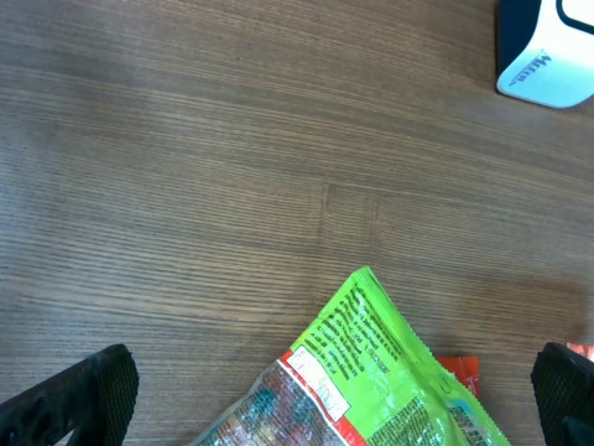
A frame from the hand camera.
Question: Tell me the distance between the camera and the spot at pixel (47,402). Answer in a sentence.
Answer: I'd estimate 7.2 cm.

Question: Tell me the distance between the camera and the spot at pixel (426,253). Answer in a sentence.
Answer: I'd estimate 27.7 cm.

Question: Tell me the distance between the camera and the spot at pixel (151,341). Answer in a sentence.
Answer: I'd estimate 23.0 cm.

